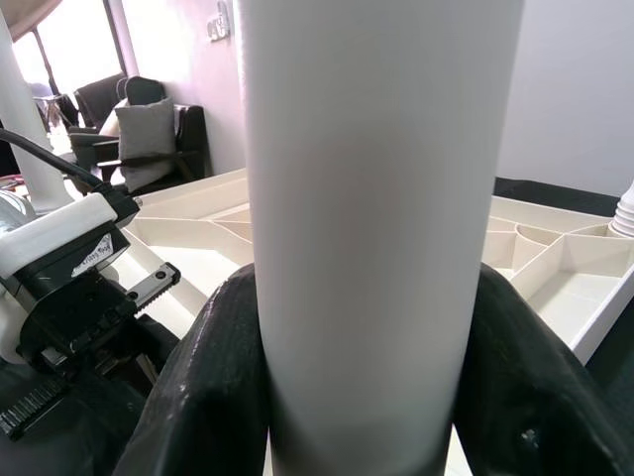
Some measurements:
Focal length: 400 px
The point at column 580, row 247 — depth?
(1) 51.3 centimetres
(2) 85.0 centimetres
(3) 31.0 centimetres
(4) 18.7 centimetres
(3) 31.0 centimetres

camera to the point at column 540, row 327 distance pls
(1) 21.6 centimetres
(2) 11.4 centimetres
(3) 6.0 centimetres
(4) 41.0 centimetres
(3) 6.0 centimetres

What depth would a depth sensor at the camera report for the white table leg at pixel column 376, row 198?
(1) 1.4 centimetres
(2) 5.2 centimetres
(3) 0.8 centimetres
(4) 2.7 centimetres
(2) 5.2 centimetres

